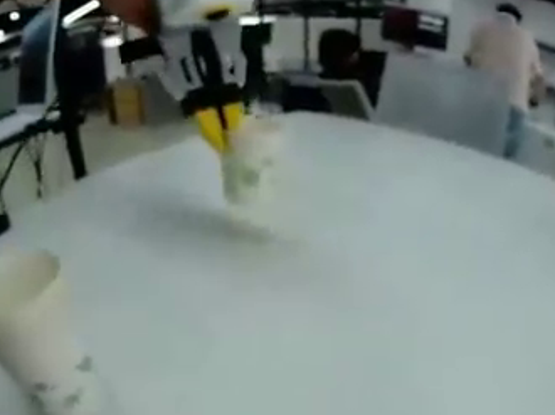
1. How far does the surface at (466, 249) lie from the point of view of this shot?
That's 41.5 cm.
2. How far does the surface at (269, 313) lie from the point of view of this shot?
That's 29.9 cm.
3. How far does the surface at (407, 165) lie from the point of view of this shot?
That's 73.4 cm.
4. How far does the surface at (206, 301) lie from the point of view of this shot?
That's 31.2 cm.
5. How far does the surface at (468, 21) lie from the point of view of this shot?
That's 375.4 cm.
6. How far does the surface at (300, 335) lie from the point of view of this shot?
That's 27.6 cm.
